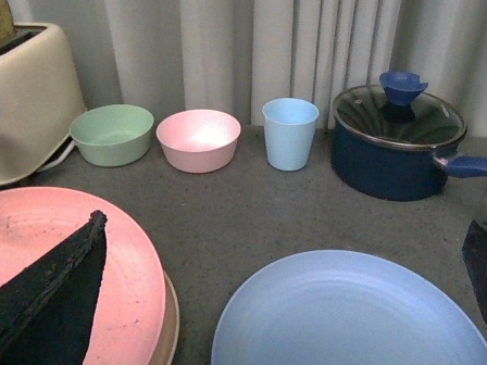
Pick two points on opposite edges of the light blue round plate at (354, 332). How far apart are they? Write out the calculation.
Real size: about 21.4 cm
Opposite edges: (220, 320), (470, 320)
Size in pixels = 470 - 220 = 250 px
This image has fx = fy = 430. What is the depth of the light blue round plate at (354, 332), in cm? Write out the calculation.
Depth = focal length * real size / size in pixels = 430 * 21.4 / 250 = 36.8 cm
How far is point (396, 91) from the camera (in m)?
0.535
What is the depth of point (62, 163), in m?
0.603
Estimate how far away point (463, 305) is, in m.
0.415
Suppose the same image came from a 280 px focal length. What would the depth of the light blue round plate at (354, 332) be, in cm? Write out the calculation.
Depth = focal length * real size / size in pixels = 280 * 21.4 / 250 = 24.0 cm
